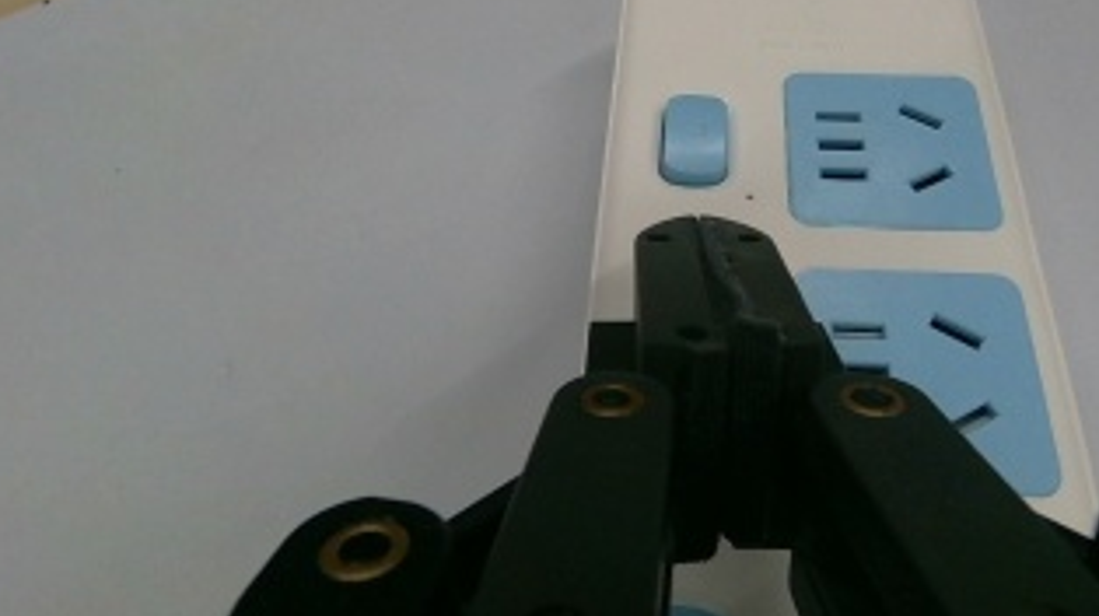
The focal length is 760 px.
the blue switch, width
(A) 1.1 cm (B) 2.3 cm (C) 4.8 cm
A

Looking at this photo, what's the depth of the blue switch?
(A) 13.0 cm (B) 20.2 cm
A

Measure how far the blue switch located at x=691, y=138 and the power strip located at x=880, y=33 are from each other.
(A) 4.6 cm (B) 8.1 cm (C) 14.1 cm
A

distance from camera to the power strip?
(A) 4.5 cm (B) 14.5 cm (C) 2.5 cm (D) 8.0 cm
B

